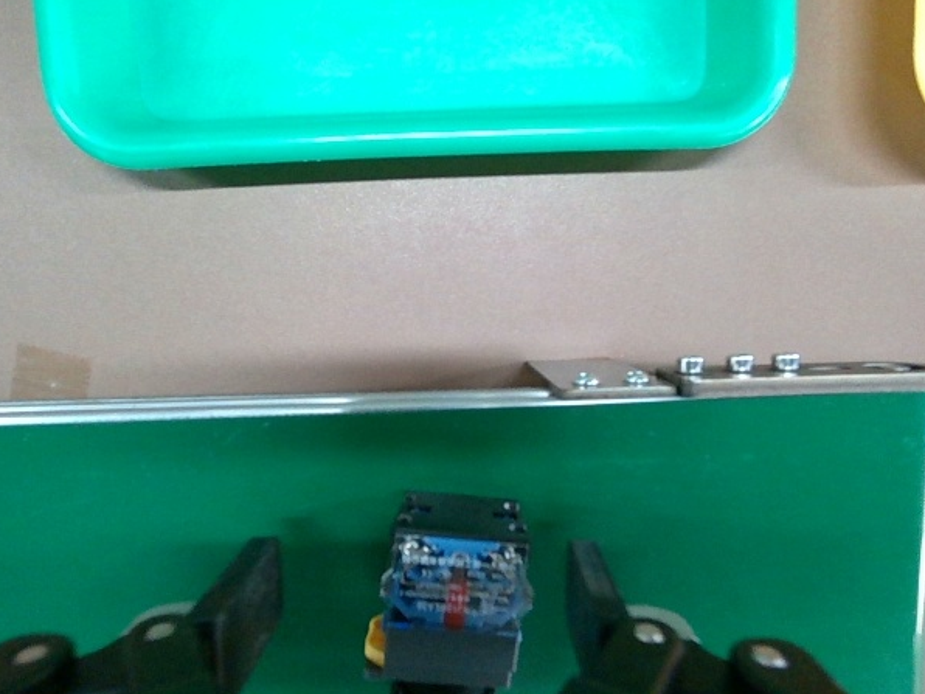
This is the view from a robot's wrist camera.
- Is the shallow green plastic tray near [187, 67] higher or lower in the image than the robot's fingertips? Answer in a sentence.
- The shallow green plastic tray near [187, 67] is higher in the image.
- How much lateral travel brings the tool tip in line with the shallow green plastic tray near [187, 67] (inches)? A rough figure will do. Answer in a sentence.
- Compared with the fingertips, the shallow green plastic tray near [187, 67] sits off to the side by 4 inches left.
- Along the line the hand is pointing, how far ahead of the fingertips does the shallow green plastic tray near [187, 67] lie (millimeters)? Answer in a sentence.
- The forward distance from the fingertips along the gripper's pointing direction to the shallow green plastic tray near [187, 67] is 77 millimeters.
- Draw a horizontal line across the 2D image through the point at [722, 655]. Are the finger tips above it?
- Yes.
